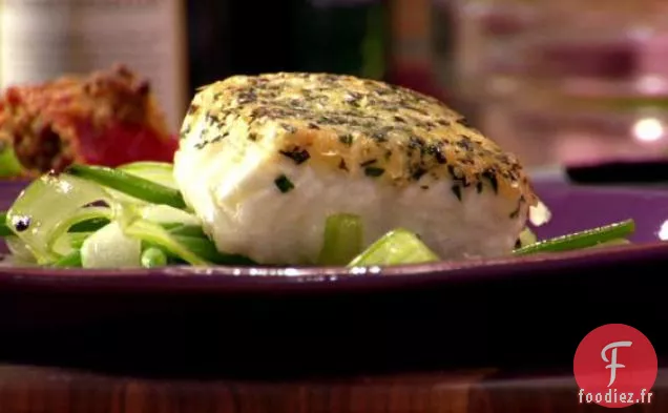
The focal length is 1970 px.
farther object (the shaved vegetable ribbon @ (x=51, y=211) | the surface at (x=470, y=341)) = shaved vegetable ribbon @ (x=51, y=211)
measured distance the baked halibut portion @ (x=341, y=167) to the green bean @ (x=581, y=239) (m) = 0.077
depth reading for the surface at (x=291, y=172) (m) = 0.530
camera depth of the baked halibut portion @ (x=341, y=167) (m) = 0.535
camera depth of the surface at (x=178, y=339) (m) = 0.476
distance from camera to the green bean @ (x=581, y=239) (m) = 0.564
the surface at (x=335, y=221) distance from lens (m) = 0.535
